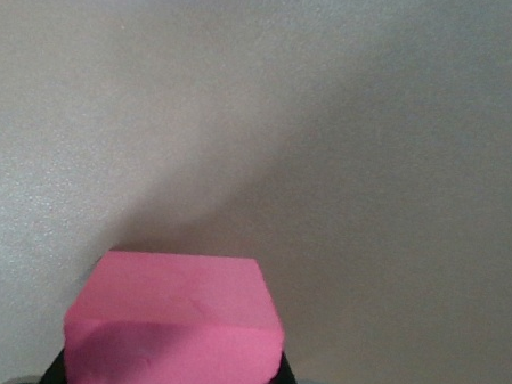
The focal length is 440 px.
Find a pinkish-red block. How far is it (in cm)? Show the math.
Pixel: (175, 335)
Edges: (65, 360), (279, 360)
Apparent span = 279 − 65 = 214 px
True span ≈ 5.8 cm
Distance = focal length × true span / apparent span = 440 × 5.8 / 214 = 11.9 cm
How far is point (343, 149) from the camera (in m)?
0.168
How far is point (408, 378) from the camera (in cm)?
18.9
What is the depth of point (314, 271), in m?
0.178
